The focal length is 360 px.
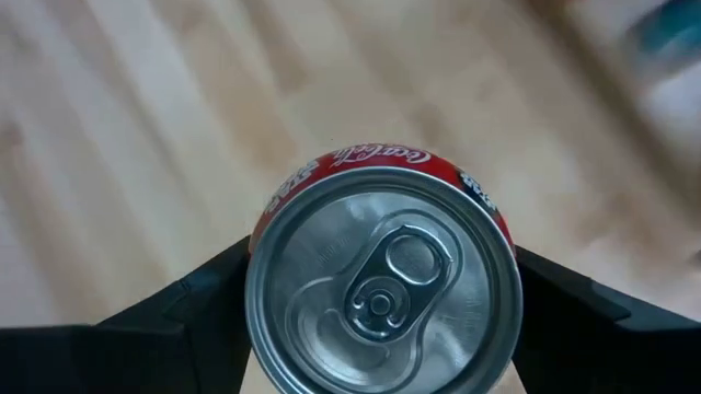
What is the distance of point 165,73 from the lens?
0.980ft

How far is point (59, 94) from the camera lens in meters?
0.288

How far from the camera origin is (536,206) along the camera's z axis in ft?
0.989

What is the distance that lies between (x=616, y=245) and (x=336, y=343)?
325mm

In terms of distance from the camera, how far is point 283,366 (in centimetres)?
7.3

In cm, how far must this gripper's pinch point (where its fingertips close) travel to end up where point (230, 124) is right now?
22.8

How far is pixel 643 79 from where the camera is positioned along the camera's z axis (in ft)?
0.923

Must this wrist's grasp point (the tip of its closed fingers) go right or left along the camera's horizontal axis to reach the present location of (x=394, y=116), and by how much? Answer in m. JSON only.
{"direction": "right", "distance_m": 0.029}

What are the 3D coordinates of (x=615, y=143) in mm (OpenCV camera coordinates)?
(240, -45, 317)

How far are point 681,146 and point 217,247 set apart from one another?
1.208 feet

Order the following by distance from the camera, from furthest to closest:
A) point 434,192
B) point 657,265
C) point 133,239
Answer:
point 657,265 > point 133,239 > point 434,192

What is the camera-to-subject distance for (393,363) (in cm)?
7.2

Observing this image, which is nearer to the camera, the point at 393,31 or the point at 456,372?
the point at 456,372

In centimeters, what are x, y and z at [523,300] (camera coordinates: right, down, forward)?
(3.9, 2.4, 7.9)

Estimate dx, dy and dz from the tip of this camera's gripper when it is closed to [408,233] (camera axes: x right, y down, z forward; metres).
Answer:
(0.001, -0.010, -0.037)

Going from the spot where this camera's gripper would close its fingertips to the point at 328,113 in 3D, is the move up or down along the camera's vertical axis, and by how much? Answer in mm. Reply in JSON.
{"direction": "up", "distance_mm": 87}

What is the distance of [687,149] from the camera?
272mm

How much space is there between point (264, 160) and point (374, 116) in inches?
3.92

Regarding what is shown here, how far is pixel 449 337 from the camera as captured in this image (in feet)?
0.238

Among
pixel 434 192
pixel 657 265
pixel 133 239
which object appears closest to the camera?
pixel 434 192

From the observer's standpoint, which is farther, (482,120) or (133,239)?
(482,120)

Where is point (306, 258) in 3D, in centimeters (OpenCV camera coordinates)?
(-0.9, 1.3, 7.2)

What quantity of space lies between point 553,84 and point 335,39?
0.204m

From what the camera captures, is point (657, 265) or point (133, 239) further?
point (657, 265)

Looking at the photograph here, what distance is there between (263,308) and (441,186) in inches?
1.74

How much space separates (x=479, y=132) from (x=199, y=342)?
0.294 m

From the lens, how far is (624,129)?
12.58 inches
